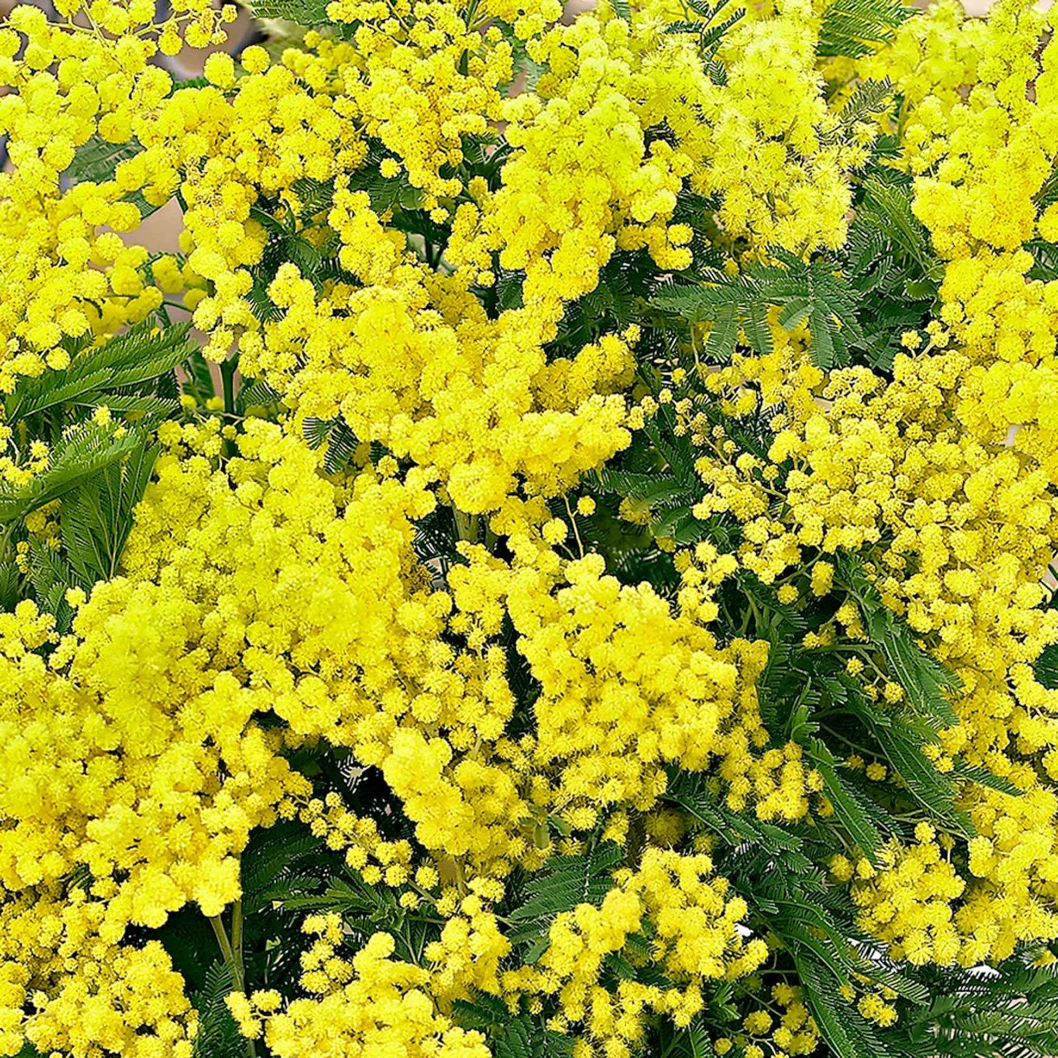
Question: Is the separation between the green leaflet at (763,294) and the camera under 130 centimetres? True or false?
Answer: True

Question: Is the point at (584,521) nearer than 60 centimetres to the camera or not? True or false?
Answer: False

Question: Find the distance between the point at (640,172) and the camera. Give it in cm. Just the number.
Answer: 85.1

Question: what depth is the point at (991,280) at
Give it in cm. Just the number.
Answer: 85.7

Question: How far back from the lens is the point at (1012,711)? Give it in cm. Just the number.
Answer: 85.6

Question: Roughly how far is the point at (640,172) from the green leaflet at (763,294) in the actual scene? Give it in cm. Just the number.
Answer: 7.9

